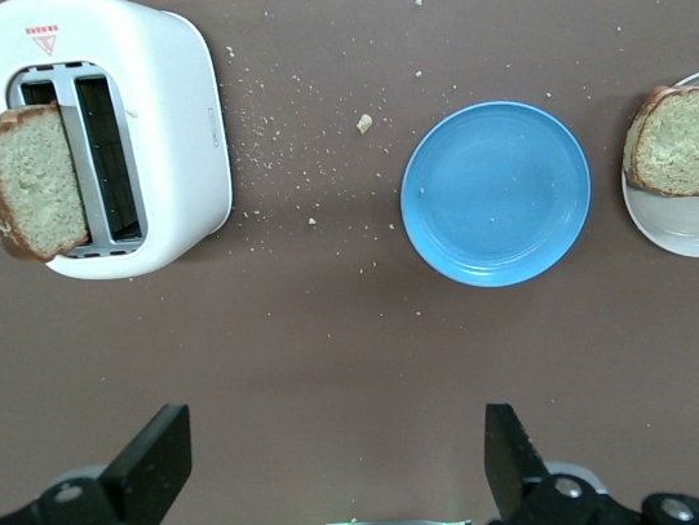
how far do I still have to push forward to be even with the slice at (21, 164)
I need it in cm. Roughly is fine. Answer in a sentence.

In the pointing direction, the distance still to close between the jaws and the slice at (21, 164) is 18 cm.

How should the TCP move, along its own three axes, to reach the toaster at (124, 65), in cm? Roughly is fine. Answer in a sentence.

My fingers reach the toaster at (124, 65) once I move 17 cm to the left, 16 cm up and 21 cm forward.

How far forward of the tool tip is the blue plate at (498, 181), along the tool axis, in cm? Roughly is fine. Answer in a sentence.

Along where the gripper points, the separation between its tips and the blue plate at (498, 181) is 38 cm.

Left or right: where is the slice at (21, 164) relative to the jaws? Answer in a sentence.

Compared with the jaws, the slice at (21, 164) is off to the left.

What's the left-right separation from the fingertips to the blue plate at (498, 181), in cm? Roughly is fine. Answer in a sentence.

In the left-right direction, the blue plate at (498, 181) is displaced from the claw by 15 cm to the right.

